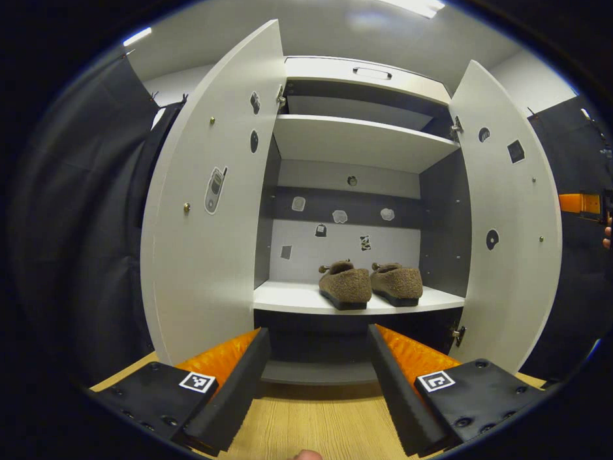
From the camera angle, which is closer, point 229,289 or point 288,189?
point 229,289

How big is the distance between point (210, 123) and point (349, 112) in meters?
0.658

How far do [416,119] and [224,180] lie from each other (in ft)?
2.462

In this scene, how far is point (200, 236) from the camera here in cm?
19.8

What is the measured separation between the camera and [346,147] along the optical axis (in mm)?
626

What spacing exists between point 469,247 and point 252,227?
553 mm

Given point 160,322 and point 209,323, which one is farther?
point 209,323

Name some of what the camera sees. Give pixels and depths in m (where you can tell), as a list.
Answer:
- wooden worktop (318, 425)
- shoe cabinet (358, 137): 0.556 m

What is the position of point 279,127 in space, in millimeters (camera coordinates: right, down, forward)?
(-83, -338, 536)

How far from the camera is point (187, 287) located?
0.551 ft

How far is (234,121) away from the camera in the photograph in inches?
9.48

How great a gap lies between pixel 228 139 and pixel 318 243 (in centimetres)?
56.1

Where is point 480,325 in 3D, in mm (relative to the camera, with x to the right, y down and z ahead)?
(401, 249, 309)

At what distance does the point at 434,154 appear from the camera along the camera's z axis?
554 mm

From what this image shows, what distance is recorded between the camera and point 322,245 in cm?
74.4

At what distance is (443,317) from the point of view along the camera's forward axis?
46.6 centimetres

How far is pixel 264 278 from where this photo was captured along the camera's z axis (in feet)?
2.062

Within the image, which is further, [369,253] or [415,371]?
[369,253]
